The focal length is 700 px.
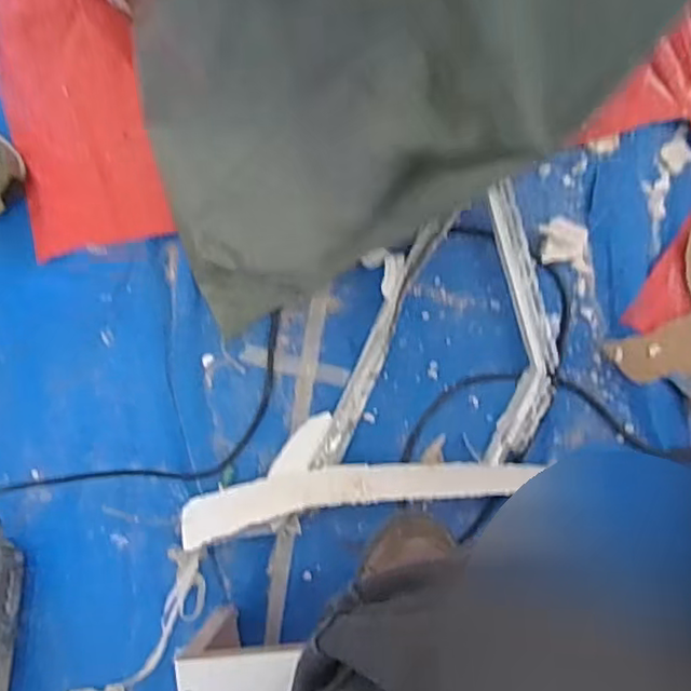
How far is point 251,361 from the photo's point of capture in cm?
77.1

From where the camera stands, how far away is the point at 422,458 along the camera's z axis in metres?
0.76

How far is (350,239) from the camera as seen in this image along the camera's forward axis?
1.995 ft

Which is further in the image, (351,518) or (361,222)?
(351,518)

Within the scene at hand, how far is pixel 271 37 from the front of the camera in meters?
0.51

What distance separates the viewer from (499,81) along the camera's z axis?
436 millimetres

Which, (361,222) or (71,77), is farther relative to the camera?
(71,77)

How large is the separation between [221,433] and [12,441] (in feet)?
0.79

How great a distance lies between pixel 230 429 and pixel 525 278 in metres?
0.35

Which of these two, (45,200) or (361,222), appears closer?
(361,222)

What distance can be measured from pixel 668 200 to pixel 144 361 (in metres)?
0.58

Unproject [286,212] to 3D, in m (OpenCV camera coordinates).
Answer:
(-0.055, -0.118, 0.647)

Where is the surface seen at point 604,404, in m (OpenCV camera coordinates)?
(0.269, 0.064, 0.763)

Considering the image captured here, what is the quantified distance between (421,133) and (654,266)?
0.38 meters

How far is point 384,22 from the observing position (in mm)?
454

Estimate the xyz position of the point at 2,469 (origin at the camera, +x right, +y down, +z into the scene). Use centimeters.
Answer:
(-39.3, 14.1, 76.6)

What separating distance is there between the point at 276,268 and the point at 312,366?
137 millimetres

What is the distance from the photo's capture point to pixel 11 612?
2.374 ft

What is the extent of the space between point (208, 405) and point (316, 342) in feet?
0.45

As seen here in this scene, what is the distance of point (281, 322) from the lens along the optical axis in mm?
770

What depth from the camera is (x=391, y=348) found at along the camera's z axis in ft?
2.53
